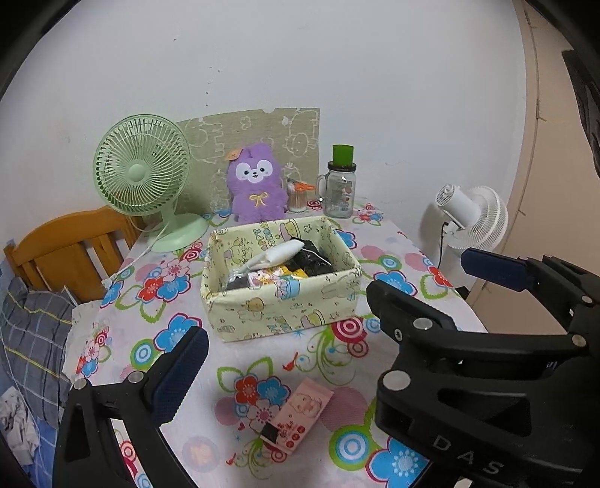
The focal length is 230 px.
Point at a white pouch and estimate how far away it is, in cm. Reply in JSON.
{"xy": [279, 253], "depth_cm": 31.0}
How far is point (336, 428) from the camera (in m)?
0.21
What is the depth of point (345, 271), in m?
0.27
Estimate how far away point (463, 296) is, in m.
1.26
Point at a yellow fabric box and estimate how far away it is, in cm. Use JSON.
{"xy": [289, 312], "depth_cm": 28.3}
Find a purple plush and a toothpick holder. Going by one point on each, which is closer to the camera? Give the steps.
Purple plush: at (257, 184), depth ≈ 52.1 cm
Toothpick holder: at (298, 195), depth ≈ 59.8 cm
Depths: 52.1 < 59.8
Closer: purple plush
